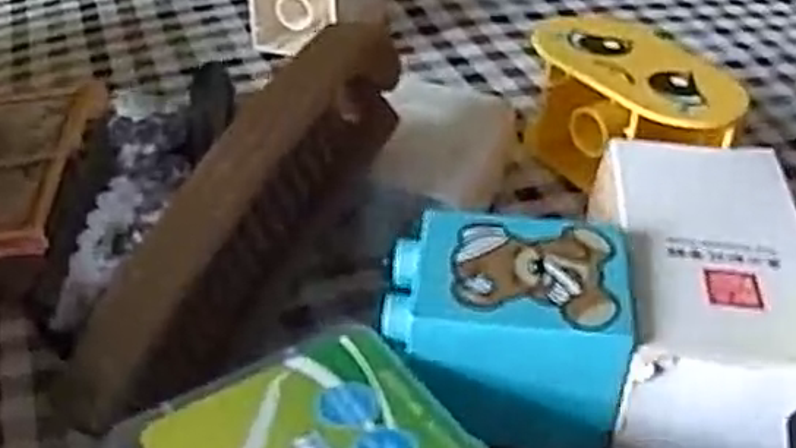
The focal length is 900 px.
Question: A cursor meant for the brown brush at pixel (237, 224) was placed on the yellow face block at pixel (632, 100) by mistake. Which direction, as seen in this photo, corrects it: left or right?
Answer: left

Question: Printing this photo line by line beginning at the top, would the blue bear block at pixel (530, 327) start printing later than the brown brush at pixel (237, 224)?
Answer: yes

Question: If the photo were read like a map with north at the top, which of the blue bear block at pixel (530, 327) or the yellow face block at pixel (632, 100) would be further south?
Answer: the blue bear block

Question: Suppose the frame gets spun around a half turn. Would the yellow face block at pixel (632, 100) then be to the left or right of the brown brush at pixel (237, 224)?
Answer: left

